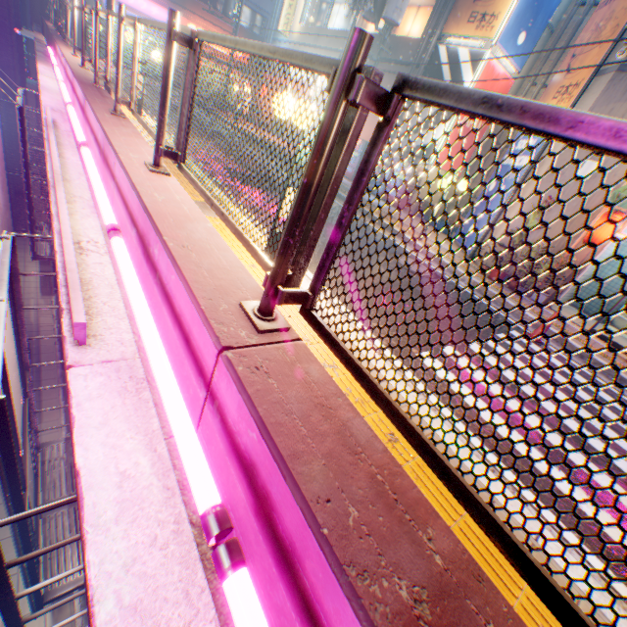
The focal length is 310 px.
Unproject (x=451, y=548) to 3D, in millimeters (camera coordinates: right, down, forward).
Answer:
(468, 798, 1066)

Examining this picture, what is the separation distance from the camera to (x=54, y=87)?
8375mm

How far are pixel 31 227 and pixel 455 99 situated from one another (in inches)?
495

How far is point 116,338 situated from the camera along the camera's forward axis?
2.27m

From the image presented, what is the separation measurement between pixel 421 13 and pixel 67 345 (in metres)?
21.5

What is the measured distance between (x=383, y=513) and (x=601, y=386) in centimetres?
76

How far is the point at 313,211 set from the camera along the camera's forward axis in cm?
165

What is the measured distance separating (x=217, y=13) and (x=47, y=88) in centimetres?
3039

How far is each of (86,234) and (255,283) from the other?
2.35 metres

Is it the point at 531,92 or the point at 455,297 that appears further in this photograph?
the point at 531,92

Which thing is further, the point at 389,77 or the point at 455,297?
the point at 389,77

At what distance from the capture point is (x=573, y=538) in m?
2.89

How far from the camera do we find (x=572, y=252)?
87cm

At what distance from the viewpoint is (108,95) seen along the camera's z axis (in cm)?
586

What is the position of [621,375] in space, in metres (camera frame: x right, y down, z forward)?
(6.58, 1.33, 6.69)

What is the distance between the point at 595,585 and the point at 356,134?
3525mm

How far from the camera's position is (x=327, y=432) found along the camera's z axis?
4.19ft

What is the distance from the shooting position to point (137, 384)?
79.9 inches

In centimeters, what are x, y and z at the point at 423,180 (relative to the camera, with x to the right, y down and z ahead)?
(528, -636, 1502)

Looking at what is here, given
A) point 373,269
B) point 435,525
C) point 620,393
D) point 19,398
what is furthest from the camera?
point 373,269

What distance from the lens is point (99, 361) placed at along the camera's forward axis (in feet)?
6.79

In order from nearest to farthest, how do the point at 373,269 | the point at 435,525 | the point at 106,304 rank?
1. the point at 435,525
2. the point at 106,304
3. the point at 373,269

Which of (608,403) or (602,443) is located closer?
(608,403)
